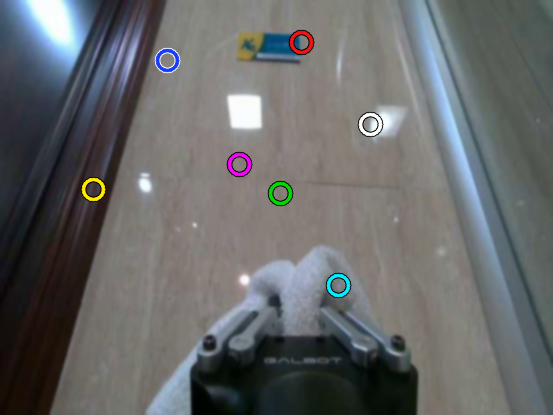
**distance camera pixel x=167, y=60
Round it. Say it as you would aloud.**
fifty-four centimetres

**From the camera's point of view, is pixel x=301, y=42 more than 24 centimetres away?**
yes

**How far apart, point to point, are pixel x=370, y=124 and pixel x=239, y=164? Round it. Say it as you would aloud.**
twenty-three centimetres

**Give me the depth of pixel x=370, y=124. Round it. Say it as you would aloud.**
forty-nine centimetres

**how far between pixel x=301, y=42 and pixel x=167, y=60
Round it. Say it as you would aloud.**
twenty-seven centimetres

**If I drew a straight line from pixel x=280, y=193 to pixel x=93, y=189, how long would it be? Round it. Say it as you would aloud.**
twenty-six centimetres

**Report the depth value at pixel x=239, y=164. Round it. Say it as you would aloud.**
forty-five centimetres

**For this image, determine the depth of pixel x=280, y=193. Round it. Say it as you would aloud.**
forty-three centimetres

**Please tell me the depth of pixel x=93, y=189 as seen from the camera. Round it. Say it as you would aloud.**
thirty-nine centimetres

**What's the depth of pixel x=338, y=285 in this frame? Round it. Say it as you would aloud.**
nineteen centimetres

